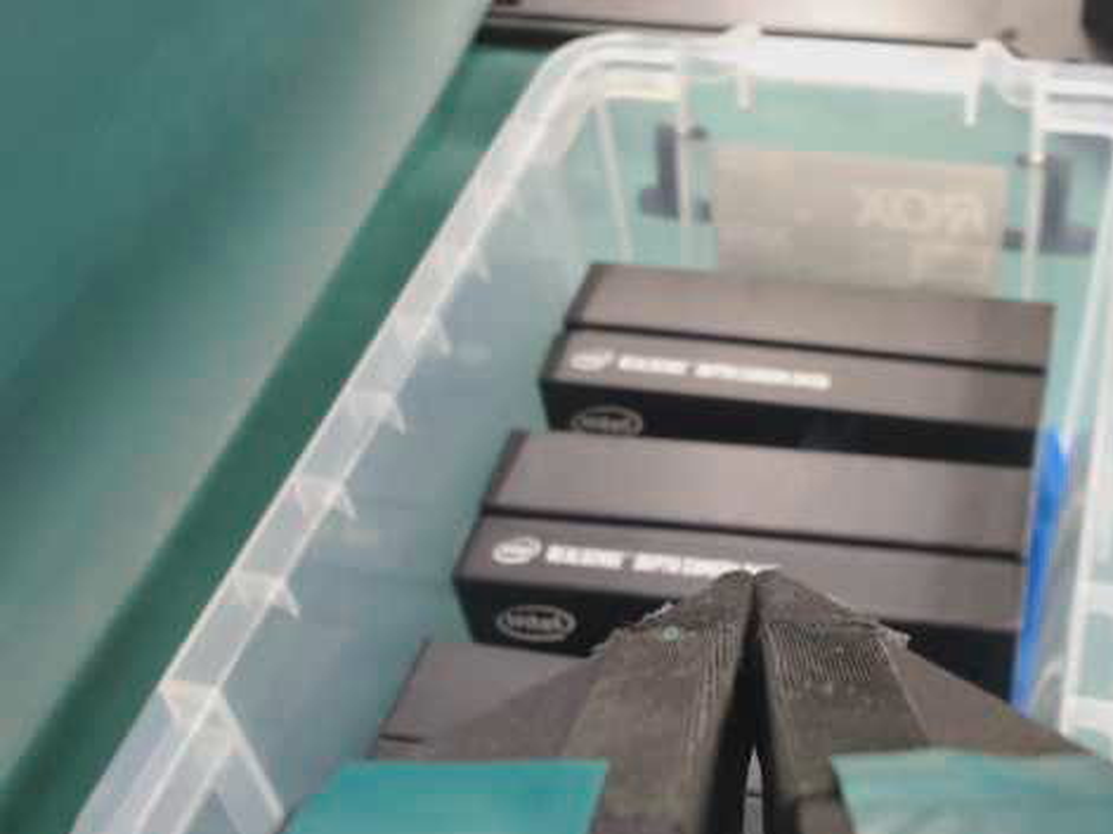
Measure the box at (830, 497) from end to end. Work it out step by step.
True size ≈ 13.5 cm
Endpoints: (500, 469), (1027, 514)
Size in the image = √((1027 − 500)² + (514 − 469)²) = 529 px
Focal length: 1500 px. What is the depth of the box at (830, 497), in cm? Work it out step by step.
Depth = focal length × true size ÷ size in the image = 1500 × 13.5 ÷ 529 = 38.3 cm
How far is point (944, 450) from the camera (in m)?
0.402
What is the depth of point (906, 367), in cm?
41.1
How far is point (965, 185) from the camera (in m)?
0.446
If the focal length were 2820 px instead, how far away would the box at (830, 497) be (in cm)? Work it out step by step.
Depth = focal length × true size ÷ size in the image = 2820 × 13.5 ÷ 529 = 72.0 cm
